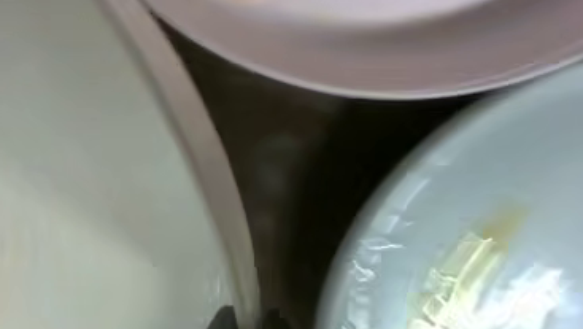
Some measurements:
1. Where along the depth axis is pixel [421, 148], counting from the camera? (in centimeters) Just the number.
17
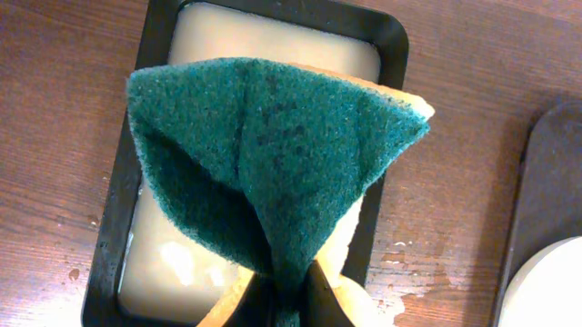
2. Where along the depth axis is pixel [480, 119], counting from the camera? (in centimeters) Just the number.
27
